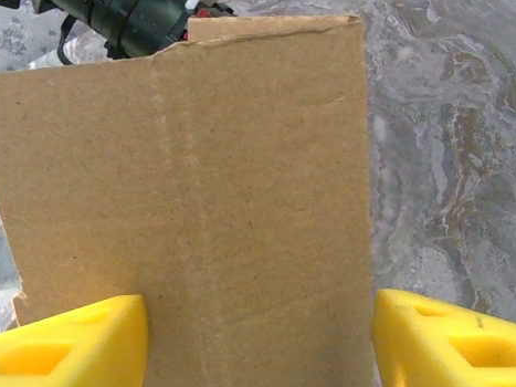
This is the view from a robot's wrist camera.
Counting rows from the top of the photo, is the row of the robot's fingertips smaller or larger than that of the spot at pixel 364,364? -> smaller
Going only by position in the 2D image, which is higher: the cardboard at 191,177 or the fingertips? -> the cardboard at 191,177
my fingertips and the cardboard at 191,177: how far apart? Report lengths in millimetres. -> 34
